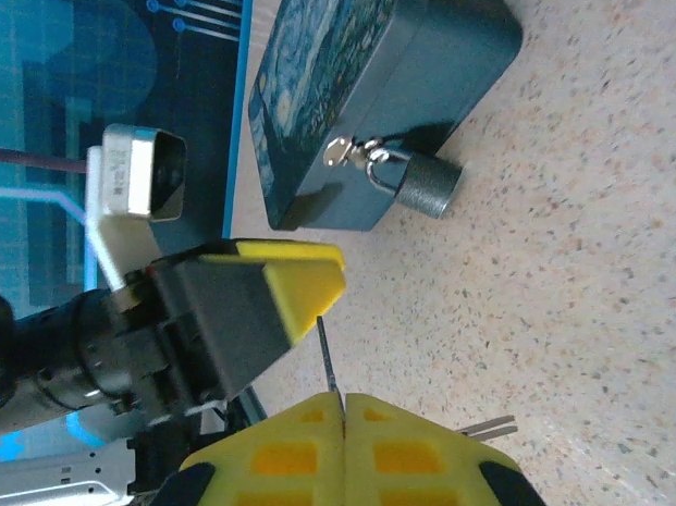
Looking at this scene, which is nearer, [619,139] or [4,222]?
[619,139]

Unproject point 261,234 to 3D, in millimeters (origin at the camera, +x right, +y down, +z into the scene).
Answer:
(-99, -24, 553)

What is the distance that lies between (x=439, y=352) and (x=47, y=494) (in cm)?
43.8

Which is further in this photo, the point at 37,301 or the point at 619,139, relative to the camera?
the point at 37,301

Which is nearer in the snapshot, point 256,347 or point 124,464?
point 256,347

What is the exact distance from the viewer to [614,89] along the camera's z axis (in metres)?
0.163

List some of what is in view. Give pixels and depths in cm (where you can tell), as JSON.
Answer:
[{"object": "padlock", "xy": [425, 186], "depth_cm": 23.1}, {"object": "key", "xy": [328, 356]}, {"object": "dark blue swirl-patterned box", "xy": [360, 79], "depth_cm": 19.2}]

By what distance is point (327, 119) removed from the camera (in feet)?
0.711

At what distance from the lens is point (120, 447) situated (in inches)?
18.83

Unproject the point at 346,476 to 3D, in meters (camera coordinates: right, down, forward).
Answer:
(0.001, 0.032, 0.060)

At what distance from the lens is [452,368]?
9.31 inches

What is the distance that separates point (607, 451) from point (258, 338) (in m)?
0.142

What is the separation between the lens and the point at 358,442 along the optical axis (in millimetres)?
69

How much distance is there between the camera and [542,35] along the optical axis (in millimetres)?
191

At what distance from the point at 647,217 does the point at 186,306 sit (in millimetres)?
177

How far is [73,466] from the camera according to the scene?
44.8 cm

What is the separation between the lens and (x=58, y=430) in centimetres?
72.1

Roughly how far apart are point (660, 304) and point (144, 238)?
0.715ft
